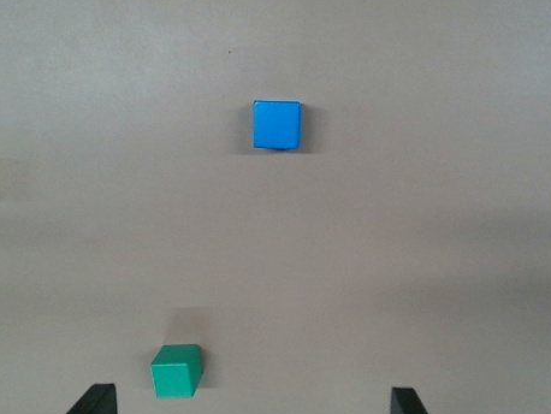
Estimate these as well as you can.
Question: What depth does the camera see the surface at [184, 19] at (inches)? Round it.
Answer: 21 in

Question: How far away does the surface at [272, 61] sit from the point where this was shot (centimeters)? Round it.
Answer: 54 cm

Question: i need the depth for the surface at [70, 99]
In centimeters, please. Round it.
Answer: 57 cm

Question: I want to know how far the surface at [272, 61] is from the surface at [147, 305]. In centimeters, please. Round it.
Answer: 35 cm

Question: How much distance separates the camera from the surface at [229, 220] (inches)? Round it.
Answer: 23 in

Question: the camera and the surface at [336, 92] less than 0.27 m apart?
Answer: no

